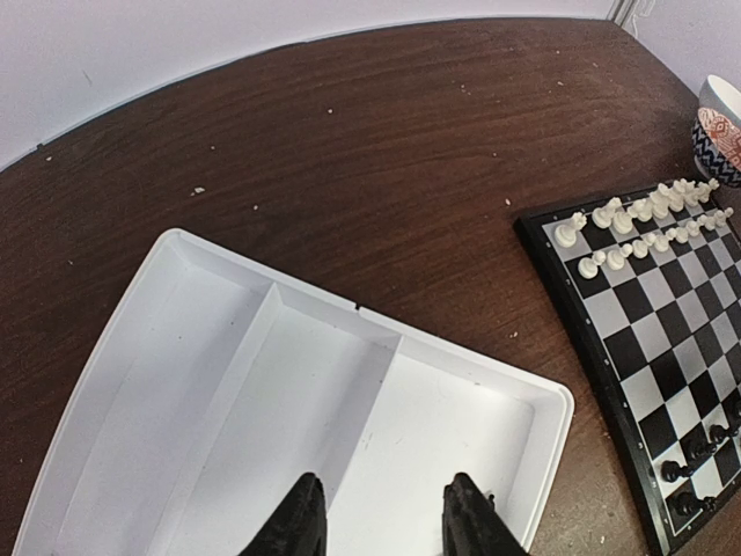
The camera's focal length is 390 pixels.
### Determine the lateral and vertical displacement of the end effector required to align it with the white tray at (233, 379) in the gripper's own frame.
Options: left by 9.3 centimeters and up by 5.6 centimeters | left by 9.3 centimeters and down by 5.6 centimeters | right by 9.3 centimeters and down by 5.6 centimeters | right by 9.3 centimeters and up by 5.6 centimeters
left by 9.3 centimeters and down by 5.6 centimeters

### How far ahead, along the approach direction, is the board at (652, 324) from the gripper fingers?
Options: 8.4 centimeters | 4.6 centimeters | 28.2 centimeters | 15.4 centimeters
15.4 centimeters

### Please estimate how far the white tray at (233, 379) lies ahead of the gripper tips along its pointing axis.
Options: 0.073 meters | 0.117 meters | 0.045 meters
0.117 meters

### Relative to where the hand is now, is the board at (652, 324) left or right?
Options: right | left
right

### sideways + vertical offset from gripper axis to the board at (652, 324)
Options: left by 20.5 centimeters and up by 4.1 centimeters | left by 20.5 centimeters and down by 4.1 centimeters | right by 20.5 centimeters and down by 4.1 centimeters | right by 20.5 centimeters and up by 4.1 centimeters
right by 20.5 centimeters and down by 4.1 centimeters

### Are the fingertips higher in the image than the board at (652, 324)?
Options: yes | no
no

